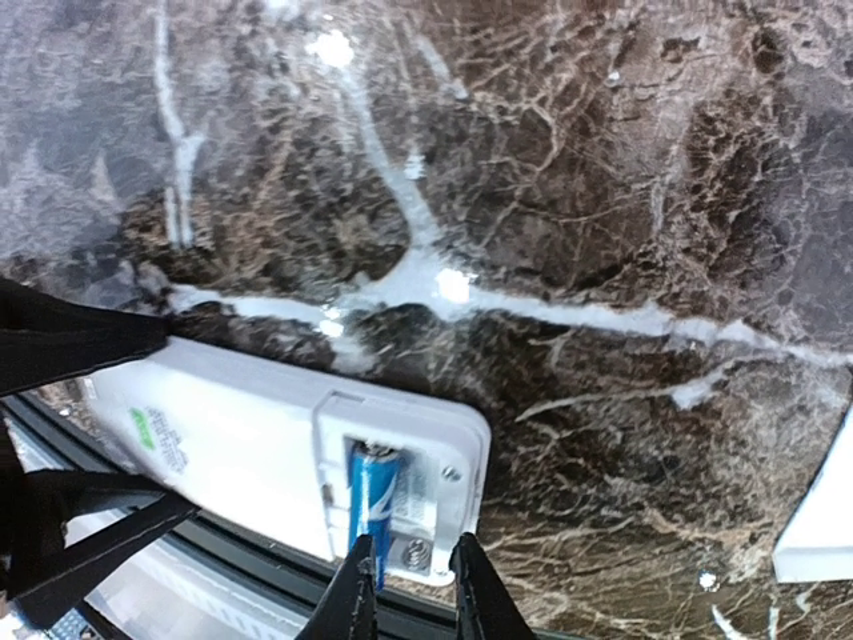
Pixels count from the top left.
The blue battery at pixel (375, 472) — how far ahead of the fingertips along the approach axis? Around 0.9 cm.
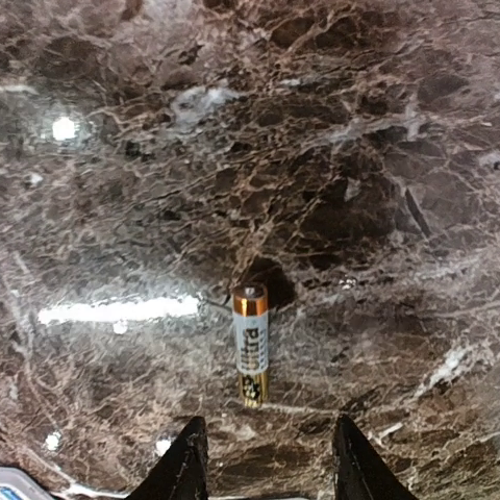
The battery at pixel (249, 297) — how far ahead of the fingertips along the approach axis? Around 2.1 cm.
